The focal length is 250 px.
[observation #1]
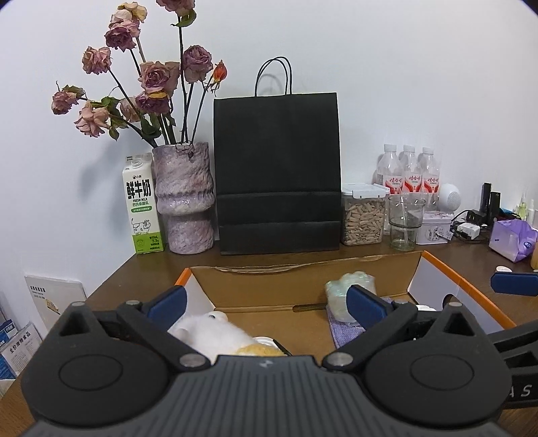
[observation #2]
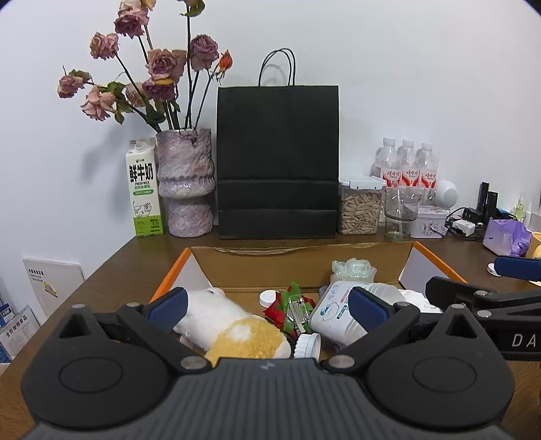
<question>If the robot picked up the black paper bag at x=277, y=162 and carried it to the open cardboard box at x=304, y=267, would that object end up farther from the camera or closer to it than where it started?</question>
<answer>Closer.</answer>
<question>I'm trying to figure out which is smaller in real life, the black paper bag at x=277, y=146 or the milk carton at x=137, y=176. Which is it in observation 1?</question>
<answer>The milk carton.</answer>
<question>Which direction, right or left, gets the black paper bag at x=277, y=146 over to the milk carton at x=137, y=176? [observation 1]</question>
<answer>Left.</answer>
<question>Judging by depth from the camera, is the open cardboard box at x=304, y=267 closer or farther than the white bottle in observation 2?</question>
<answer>Farther.</answer>
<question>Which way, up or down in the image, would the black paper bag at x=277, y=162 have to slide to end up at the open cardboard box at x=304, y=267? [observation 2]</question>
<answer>Down.</answer>
